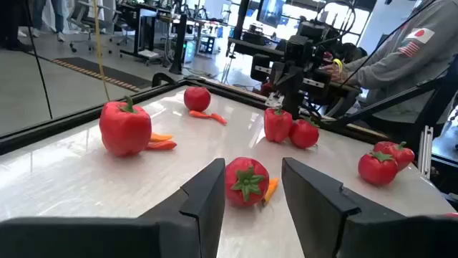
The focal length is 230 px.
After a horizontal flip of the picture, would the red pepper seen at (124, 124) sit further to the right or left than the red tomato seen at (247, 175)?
Right.
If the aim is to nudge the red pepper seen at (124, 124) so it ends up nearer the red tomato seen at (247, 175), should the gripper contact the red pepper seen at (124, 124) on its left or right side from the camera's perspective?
Left.
